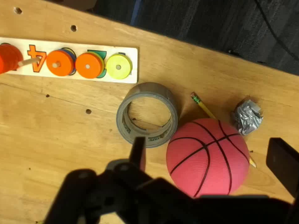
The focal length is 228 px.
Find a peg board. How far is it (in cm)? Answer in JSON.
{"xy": [73, 59], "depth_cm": 32.3}
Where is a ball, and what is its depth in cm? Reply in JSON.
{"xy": [208, 158], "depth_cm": 28.1}
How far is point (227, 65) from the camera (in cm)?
34.1
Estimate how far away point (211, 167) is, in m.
0.280
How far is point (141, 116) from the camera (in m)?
0.382
